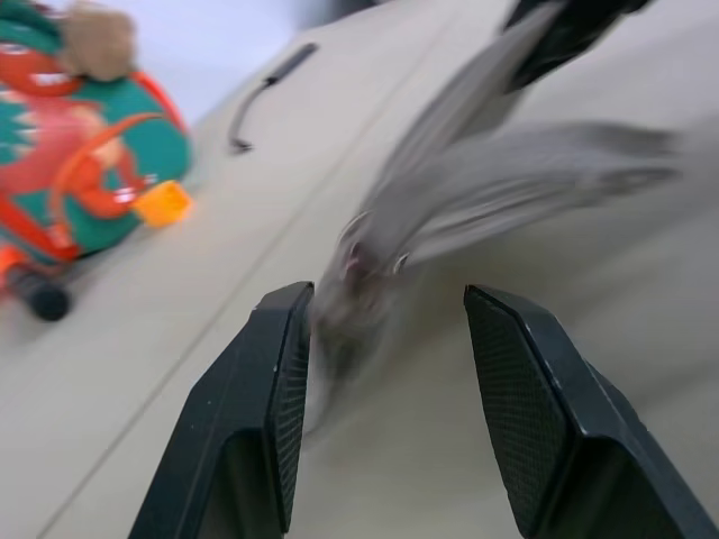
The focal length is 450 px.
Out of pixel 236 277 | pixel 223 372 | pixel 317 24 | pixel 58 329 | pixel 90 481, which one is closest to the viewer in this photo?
pixel 223 372

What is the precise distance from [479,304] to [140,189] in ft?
1.494

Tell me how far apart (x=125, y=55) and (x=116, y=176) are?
0.145 m

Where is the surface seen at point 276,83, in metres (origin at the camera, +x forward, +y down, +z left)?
(0.636, -0.273, 0.114)

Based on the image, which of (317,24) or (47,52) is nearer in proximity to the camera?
(47,52)

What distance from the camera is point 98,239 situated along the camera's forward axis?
0.434m

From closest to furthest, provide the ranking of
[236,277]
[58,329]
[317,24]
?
1. [236,277]
2. [58,329]
3. [317,24]

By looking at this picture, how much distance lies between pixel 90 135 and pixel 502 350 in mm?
500

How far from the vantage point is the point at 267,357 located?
0.068 m

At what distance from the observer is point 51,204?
41.5cm

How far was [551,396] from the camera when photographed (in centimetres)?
6.3

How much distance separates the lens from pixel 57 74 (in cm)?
45.4

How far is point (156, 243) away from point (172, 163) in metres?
0.132

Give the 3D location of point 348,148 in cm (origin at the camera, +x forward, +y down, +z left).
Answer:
(37.4, -10.4, 0.6)

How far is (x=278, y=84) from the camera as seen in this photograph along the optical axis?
24.74 inches

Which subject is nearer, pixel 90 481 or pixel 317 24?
pixel 90 481

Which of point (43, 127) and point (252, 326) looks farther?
point (43, 127)

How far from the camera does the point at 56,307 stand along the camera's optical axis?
385 mm

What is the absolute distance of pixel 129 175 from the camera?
1.501 ft

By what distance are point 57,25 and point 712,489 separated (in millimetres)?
599

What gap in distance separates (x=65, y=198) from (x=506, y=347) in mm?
462

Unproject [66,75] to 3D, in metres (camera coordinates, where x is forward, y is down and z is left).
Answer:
(0.460, -0.207, 0.304)

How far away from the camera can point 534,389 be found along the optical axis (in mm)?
67
